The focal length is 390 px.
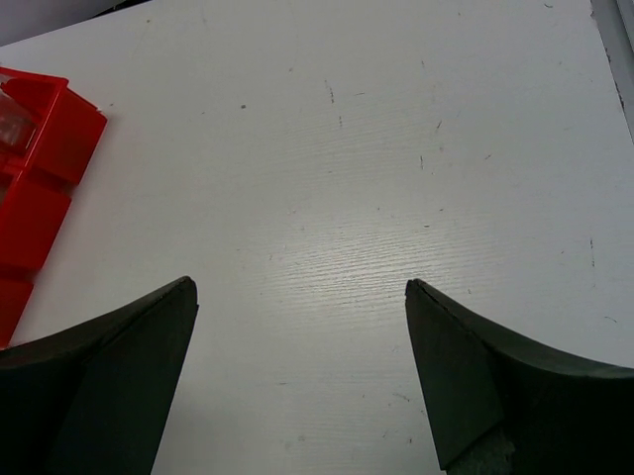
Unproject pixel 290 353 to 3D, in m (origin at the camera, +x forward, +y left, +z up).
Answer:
(0.385, 0.026, -0.110)

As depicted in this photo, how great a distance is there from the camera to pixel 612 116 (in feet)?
1.181

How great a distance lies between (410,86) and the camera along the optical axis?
42.2 centimetres

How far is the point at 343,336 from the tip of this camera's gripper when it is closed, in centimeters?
24.0

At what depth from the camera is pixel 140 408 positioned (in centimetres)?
10.1

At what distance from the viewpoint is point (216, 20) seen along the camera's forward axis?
52.3cm

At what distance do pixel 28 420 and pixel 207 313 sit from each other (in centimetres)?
36.8

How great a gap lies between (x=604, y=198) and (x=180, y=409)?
457 mm

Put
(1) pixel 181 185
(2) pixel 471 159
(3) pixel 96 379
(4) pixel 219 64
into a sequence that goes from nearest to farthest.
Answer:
(3) pixel 96 379
(2) pixel 471 159
(1) pixel 181 185
(4) pixel 219 64

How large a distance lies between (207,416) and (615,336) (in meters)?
0.379

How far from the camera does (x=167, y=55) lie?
53.1 centimetres

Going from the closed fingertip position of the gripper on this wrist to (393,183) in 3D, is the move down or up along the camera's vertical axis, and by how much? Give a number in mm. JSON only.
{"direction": "up", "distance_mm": 78}

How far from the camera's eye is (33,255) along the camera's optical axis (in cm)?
48.1

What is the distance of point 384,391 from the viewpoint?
0.354 metres

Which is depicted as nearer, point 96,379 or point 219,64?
point 96,379

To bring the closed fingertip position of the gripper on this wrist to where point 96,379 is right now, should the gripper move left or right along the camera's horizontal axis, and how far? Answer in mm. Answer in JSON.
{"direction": "left", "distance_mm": 40}

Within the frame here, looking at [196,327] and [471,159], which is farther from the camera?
[196,327]

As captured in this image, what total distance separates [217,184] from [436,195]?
0.248 metres

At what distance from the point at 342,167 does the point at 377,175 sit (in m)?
0.040

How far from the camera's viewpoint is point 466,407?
3.60 inches

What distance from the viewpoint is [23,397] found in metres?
0.061

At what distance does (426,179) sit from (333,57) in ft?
0.631

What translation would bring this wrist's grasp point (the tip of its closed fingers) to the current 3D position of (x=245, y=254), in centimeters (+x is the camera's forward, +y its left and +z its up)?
(27.5, 7.3, 0.4)

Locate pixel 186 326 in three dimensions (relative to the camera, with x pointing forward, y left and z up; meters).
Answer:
(0.137, 0.046, -0.029)

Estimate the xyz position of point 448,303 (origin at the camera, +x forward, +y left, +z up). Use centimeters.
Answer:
(11.5, -3.9, -1.8)

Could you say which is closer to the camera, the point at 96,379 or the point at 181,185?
the point at 96,379

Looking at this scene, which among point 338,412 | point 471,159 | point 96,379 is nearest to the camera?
point 96,379
